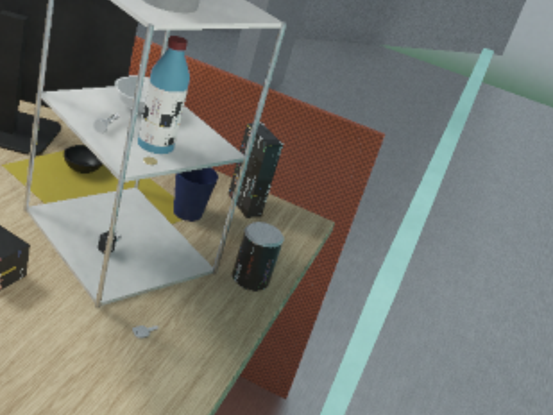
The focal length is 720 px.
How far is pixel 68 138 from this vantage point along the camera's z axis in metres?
1.646

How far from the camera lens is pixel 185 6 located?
1.029m

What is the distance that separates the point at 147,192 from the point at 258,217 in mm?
246

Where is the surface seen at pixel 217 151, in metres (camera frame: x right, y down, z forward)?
(-0.102, -0.097, 1.234)

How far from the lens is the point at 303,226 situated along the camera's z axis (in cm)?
159.7

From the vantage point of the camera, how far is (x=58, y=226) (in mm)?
1349

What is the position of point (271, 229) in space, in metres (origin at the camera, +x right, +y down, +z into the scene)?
(-0.011, 0.041, 1.344)

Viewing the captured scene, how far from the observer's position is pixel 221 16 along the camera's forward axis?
1.064 metres

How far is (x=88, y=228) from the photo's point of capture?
1369 mm

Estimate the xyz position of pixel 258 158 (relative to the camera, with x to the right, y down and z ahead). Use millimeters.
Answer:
(-38, -103, 1501)

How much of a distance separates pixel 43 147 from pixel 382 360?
4.833ft

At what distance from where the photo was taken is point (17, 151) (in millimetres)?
1535

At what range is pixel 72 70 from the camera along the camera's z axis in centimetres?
151.8

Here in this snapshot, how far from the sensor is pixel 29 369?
1.063m
